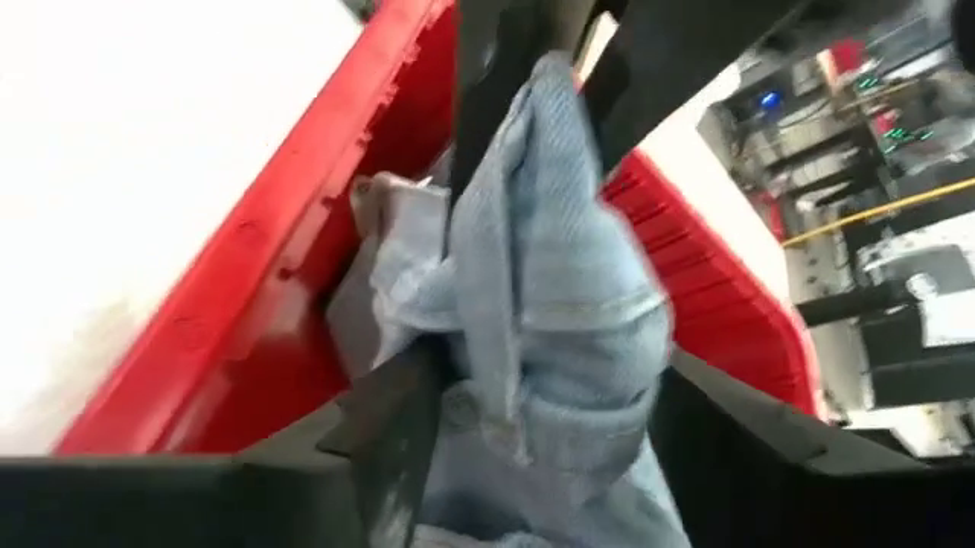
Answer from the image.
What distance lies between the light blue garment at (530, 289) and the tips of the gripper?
2.9 centimetres
